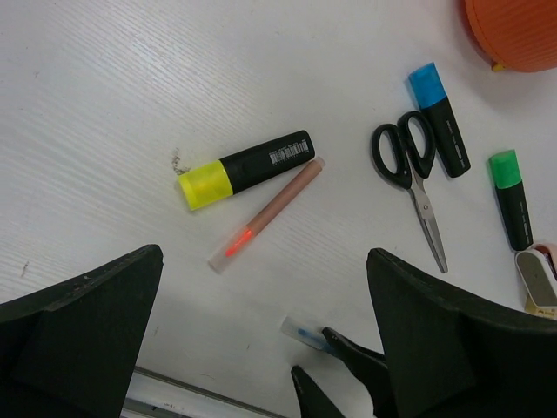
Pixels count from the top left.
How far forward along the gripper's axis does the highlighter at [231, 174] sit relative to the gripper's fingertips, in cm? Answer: 9.2 cm
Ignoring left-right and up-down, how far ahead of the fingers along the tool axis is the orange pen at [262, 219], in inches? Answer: 3.1 in
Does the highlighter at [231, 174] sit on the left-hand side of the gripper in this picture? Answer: yes
